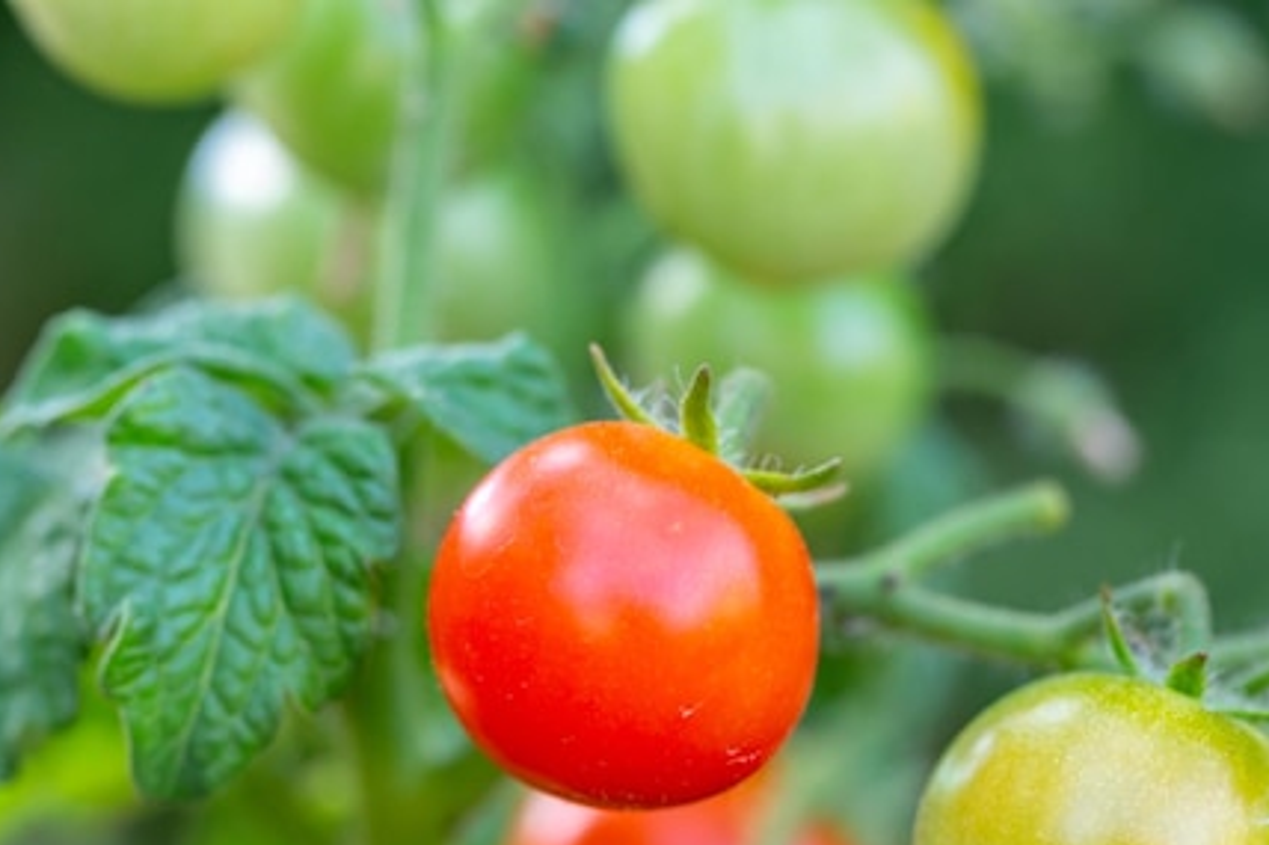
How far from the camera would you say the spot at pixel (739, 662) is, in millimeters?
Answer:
286
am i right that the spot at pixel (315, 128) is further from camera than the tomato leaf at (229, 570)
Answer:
yes
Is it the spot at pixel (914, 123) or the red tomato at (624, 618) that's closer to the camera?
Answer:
red tomato at (624, 618)
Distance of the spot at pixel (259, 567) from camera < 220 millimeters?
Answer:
no
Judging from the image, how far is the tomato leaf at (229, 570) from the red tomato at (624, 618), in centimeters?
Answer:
4.1
